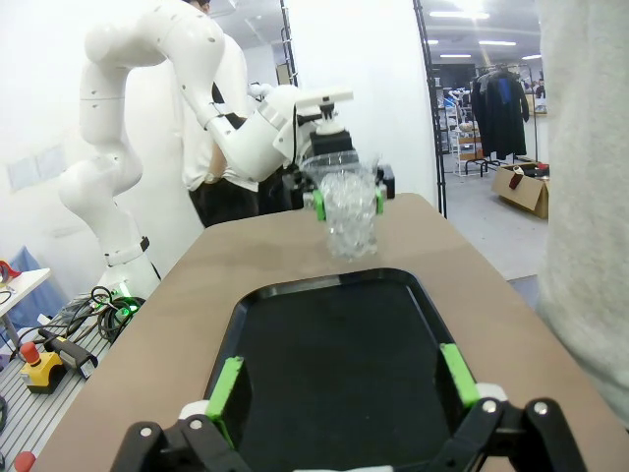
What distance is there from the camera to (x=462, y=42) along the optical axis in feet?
16.71

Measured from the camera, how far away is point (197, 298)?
22.56 inches

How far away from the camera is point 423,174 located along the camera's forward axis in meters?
2.52

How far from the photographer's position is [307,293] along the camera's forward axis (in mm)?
526

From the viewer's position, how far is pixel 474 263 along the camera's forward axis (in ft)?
1.72

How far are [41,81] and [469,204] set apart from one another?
12.804ft

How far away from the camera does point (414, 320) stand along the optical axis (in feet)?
1.38

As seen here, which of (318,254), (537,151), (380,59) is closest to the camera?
(318,254)

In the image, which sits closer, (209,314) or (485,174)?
(209,314)

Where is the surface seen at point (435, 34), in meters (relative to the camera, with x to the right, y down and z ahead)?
(2.081, -3.605, 5.057)

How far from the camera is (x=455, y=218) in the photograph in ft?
10.33

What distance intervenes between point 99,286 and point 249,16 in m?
4.85

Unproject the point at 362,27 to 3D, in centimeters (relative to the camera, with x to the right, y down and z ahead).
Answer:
(34.0, -155.1, 216.3)

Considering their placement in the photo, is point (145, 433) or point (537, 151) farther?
point (537, 151)

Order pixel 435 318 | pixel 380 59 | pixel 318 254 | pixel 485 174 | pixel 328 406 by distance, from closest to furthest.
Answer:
pixel 328 406 → pixel 435 318 → pixel 318 254 → pixel 380 59 → pixel 485 174

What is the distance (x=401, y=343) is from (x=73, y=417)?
1.340ft

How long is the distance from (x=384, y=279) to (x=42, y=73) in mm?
2382

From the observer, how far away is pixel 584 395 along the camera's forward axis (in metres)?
0.24

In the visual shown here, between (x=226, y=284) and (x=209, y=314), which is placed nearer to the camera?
(x=209, y=314)

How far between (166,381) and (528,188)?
132.49 inches

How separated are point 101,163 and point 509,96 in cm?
411.9

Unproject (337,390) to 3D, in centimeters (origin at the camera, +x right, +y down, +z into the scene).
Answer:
(2.3, 14.5, 33.3)

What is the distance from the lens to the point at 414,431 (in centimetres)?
26.9
